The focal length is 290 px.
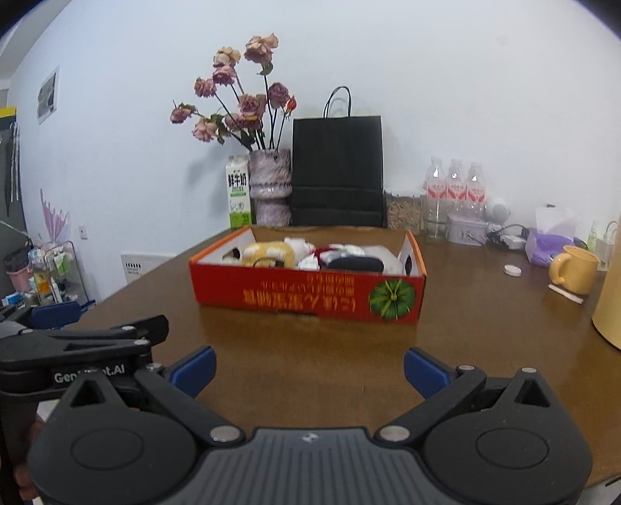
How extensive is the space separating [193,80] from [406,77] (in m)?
0.76

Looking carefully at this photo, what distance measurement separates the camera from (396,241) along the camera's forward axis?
1.785 feet

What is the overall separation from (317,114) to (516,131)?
0.63 meters

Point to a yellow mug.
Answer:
(574, 269)

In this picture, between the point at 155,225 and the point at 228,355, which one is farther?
the point at 155,225

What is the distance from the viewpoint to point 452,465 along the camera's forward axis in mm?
42

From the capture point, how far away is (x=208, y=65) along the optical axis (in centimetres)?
79.2

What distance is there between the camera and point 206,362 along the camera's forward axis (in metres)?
0.12

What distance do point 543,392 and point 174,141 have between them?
48.24 inches

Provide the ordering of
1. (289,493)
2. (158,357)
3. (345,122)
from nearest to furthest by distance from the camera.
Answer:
(289,493), (158,357), (345,122)

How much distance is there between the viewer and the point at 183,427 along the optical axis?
54 mm

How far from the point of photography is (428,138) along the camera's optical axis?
731 mm

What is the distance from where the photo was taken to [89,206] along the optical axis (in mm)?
1220

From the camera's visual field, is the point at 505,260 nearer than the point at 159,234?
Yes

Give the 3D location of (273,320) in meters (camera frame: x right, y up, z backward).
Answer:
(-0.051, -0.054, -0.387)

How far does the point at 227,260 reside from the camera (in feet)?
1.61

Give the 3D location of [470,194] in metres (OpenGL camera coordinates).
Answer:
(0.458, 0.248, -0.716)

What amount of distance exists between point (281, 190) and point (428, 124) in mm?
487
